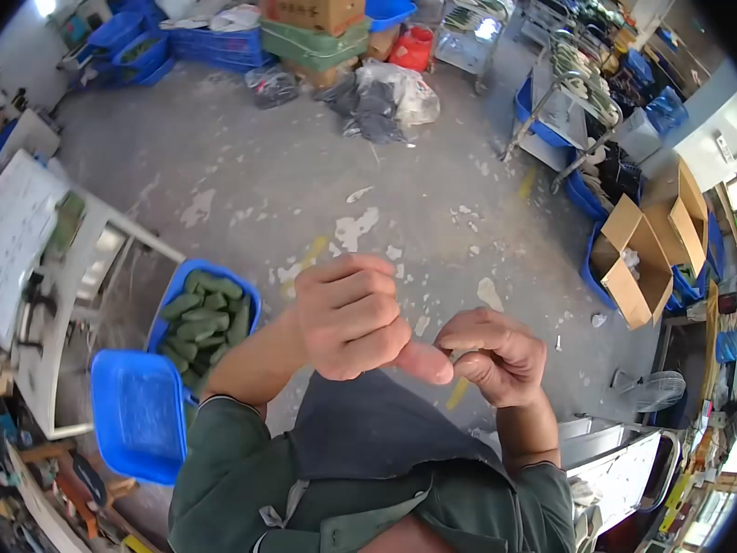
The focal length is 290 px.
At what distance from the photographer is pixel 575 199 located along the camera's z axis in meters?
1.44

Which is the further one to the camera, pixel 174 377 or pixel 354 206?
pixel 354 206

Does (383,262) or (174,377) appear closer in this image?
(383,262)

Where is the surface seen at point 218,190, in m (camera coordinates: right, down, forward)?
(-0.873, -0.515, 1.452)

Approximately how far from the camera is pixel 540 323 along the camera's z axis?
136.8 centimetres

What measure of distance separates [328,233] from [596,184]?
5.523ft

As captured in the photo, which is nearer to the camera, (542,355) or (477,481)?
(542,355)

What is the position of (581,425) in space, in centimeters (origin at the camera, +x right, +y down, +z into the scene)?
(115.4, 77.7, 104.1)

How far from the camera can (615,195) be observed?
4.038 feet

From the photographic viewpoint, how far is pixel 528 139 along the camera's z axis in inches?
56.92

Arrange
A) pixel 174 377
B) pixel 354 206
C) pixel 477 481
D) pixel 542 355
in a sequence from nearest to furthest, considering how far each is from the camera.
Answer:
pixel 542 355 → pixel 477 481 → pixel 174 377 → pixel 354 206

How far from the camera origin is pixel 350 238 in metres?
1.44

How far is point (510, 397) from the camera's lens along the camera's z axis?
0.18 metres

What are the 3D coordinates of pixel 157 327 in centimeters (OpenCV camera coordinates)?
(-102.9, 24.4, 109.5)

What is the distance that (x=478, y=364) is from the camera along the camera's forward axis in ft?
0.58

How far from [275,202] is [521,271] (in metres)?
1.41

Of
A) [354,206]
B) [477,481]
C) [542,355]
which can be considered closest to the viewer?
[542,355]

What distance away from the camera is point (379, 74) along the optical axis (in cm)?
141.4

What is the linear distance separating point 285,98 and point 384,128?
0.68m

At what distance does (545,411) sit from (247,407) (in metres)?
0.35

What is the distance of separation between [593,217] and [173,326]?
2.46 metres

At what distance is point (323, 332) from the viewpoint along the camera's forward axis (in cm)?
16.2

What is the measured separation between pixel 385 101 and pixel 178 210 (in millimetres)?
1433
